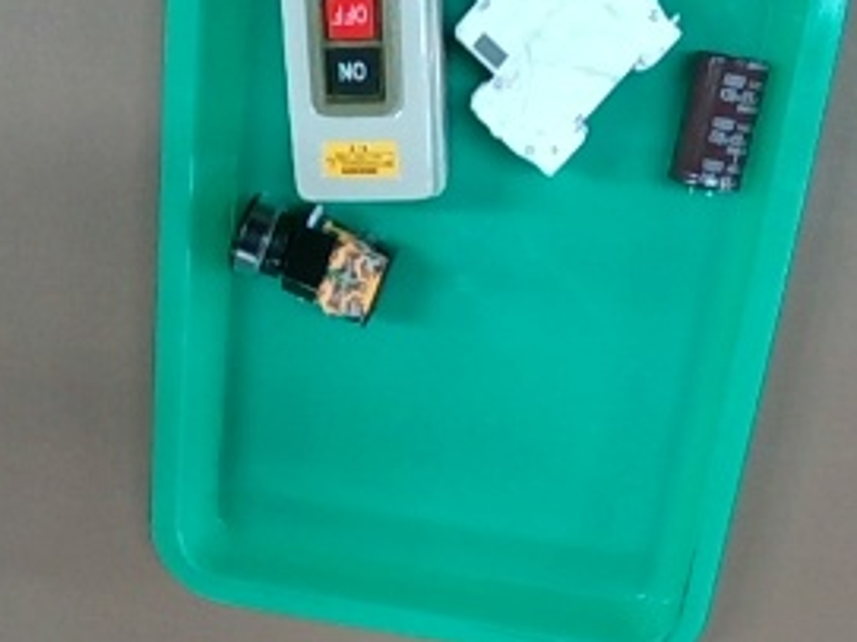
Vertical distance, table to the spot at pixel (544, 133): 3.1 centimetres
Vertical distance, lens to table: 53.5 centimetres
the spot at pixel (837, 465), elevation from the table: 0.0 centimetres
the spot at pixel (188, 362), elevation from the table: 2.6 centimetres
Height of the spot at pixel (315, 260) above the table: 2.5 centimetres
